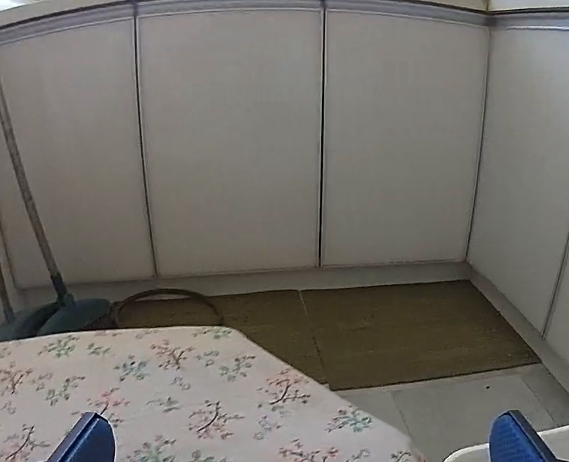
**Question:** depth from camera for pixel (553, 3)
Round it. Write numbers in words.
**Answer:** sixty-nine centimetres

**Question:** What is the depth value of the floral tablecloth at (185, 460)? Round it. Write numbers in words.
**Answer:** thirty-eight centimetres

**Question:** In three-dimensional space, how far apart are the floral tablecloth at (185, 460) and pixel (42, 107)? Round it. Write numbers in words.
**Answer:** eighty-six centimetres

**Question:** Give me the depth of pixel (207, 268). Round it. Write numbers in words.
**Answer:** one hundred twelve centimetres

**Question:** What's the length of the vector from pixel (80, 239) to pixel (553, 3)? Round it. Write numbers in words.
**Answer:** one hundred fourteen centimetres

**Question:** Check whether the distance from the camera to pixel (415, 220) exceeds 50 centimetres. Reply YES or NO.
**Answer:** YES

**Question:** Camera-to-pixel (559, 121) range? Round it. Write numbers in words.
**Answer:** seventy-six centimetres

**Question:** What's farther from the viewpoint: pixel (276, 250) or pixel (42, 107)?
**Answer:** pixel (276, 250)

